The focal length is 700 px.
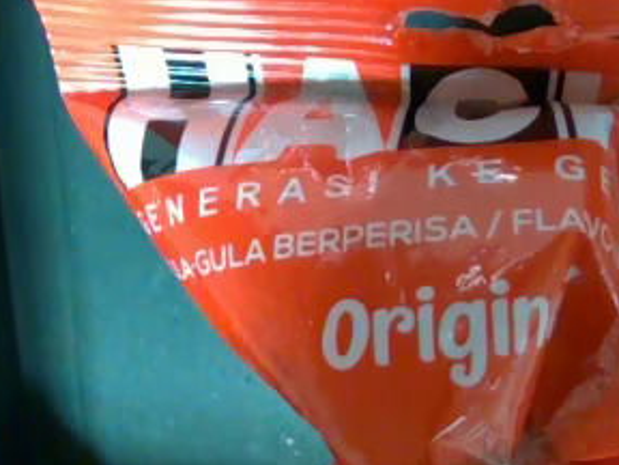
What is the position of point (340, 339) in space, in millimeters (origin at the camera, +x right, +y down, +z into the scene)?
(4, 12, 78)

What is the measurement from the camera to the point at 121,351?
0.701ft

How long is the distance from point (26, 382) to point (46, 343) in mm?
14

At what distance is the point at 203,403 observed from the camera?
20.9 centimetres

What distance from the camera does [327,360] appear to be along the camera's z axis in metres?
0.079

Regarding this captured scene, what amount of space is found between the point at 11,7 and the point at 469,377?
172 mm

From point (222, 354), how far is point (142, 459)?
0.045 meters

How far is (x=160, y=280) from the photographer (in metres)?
0.205

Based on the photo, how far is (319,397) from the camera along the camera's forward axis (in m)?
0.078

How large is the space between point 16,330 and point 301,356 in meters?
0.161

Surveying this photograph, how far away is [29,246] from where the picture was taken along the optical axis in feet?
0.701

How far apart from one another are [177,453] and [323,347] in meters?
0.151

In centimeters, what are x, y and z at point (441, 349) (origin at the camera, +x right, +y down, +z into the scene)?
(1.5, 1.3, 7.5)

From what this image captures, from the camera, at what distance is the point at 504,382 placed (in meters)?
0.074

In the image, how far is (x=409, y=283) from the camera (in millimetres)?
77

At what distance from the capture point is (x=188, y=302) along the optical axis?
204 millimetres

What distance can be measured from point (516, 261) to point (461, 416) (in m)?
0.018

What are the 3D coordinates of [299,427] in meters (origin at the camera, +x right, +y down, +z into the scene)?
(-0.002, 0.055, 0.201)
